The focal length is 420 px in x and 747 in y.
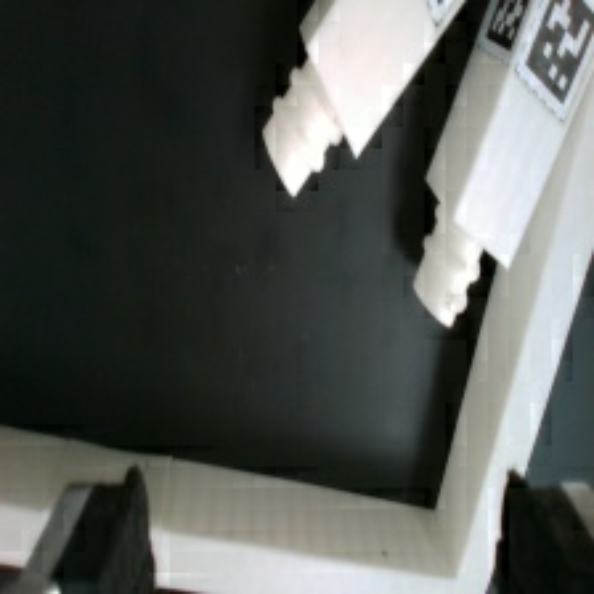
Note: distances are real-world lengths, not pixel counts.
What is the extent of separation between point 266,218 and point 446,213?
79 millimetres

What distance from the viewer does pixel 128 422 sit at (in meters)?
0.213

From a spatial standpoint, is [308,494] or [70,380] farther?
[308,494]

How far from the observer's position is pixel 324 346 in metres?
0.213

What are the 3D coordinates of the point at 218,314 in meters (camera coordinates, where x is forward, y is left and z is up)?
(0.203, 0.040, -0.006)

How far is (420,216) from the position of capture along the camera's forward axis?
0.201 metres

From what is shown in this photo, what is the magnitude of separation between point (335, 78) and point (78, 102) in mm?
108

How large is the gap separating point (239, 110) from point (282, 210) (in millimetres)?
32

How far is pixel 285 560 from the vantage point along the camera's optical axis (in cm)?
20.4

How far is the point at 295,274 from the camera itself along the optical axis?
20.2cm

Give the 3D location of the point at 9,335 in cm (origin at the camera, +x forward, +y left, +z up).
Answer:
(19.7, 13.7, -1.1)

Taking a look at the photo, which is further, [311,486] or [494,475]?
[311,486]

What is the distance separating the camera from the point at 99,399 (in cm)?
20.9

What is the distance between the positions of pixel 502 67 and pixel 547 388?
0.088 meters

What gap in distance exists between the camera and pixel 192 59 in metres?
0.175

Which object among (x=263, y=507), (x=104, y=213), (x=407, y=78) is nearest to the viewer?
(x=407, y=78)

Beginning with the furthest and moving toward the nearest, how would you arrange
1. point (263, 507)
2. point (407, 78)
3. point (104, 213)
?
point (263, 507)
point (104, 213)
point (407, 78)

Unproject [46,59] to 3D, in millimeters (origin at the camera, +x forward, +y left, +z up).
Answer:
(170, 103, 53)

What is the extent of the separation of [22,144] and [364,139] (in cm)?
14.3

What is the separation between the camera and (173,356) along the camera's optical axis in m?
0.207

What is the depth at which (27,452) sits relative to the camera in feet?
0.660

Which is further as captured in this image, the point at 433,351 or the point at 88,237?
the point at 433,351

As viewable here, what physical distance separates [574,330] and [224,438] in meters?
0.188
